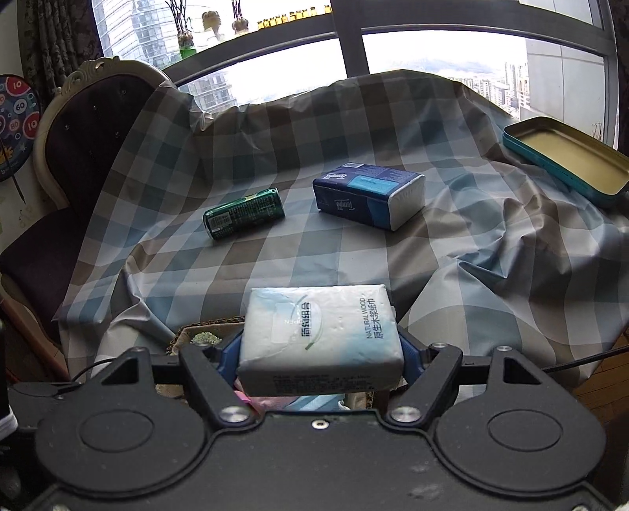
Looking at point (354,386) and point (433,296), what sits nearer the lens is point (354,386).
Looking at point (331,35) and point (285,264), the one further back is point (331,35).
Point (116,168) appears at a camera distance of 604 millimeters.
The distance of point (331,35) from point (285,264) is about 776 millimeters.
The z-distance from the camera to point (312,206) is 527 millimeters.
